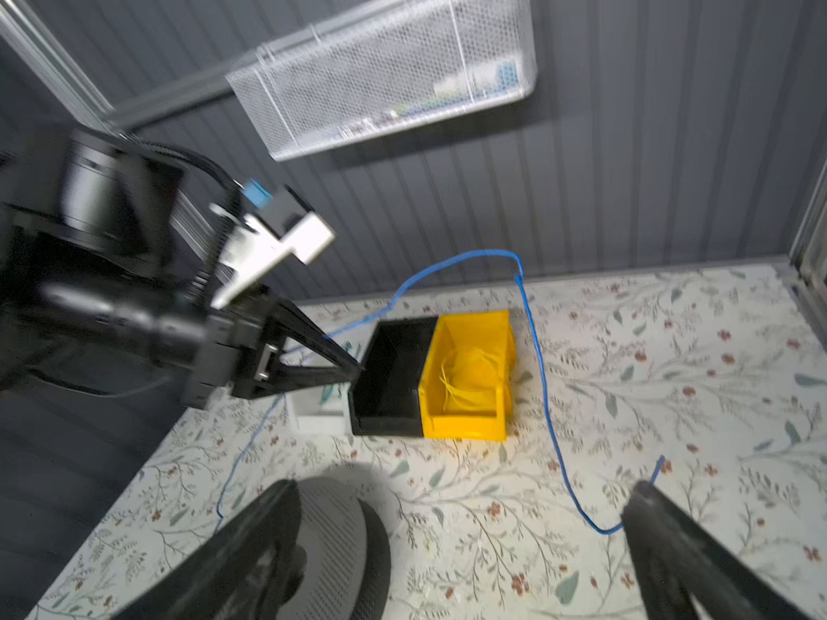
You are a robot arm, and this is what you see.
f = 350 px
Relative to where the gripper currently aims, the dark grey perforated spool at (341, 532) lies 13.9 cm left and 32.0 cm down.
The depth of the dark grey perforated spool at (341, 532) is 40.5 cm.
